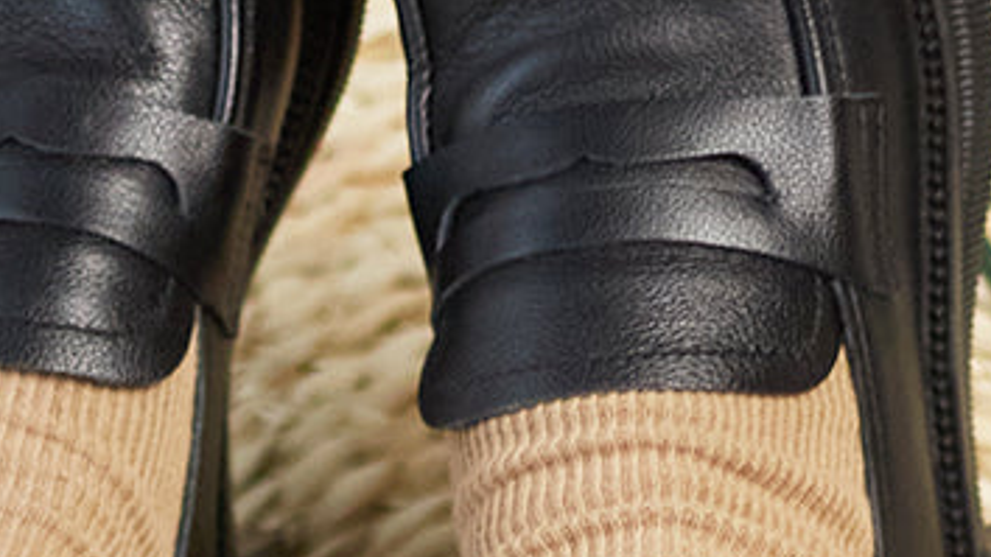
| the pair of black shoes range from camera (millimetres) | 549 |
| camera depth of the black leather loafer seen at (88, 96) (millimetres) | 563 |
